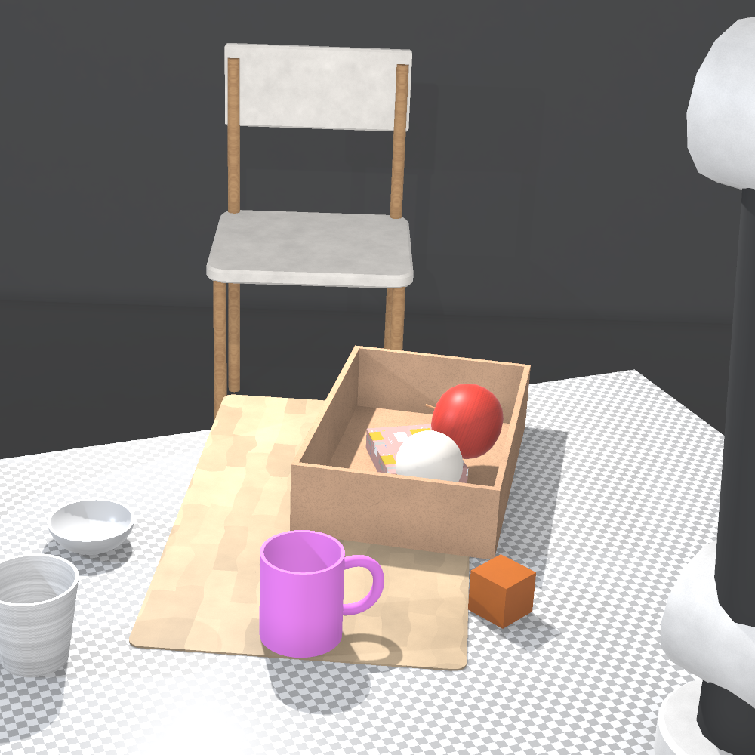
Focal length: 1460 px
Q: How far off is the ball @ (429, 457) from the mug @ (308, 598) in meters? Digits only.
A: 0.25
Q: Taking depth into account, what's the distance between the block @ (501, 591) and the point at (32, 8) in meters? Digits only.
A: 2.91
Q: Estimate depth: the mug @ (308, 598). I need it in meters. Digits only.
A: 1.21
Q: Depth estimate for the block @ (501, 591), please. I need it in meters. Digits only.
A: 1.27
